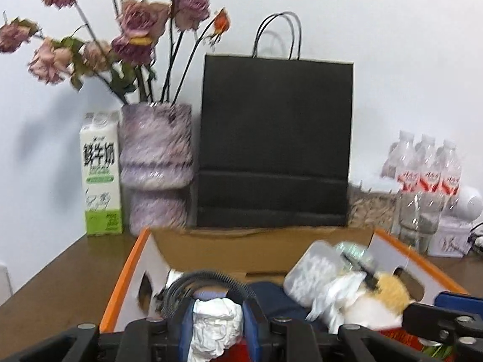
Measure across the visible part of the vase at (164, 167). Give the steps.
Actual span ~ 12.6 cm
Opposite edges: (121, 169), (193, 167)
Span in pixels = sqrt((193 - 121)**2 + (169 - 167)**2) = 72 px
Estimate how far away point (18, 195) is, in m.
0.679
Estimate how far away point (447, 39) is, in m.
0.480
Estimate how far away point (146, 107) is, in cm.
47.4
